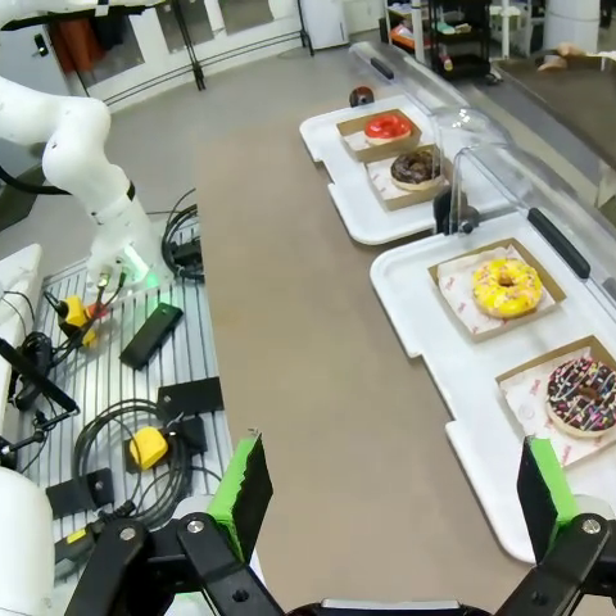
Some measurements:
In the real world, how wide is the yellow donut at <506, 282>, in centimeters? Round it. 9 centimeters
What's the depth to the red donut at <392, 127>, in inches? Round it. 34 inches
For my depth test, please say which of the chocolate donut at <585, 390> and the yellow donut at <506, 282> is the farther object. the yellow donut
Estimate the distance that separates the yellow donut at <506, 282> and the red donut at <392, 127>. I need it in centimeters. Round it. 44 centimeters
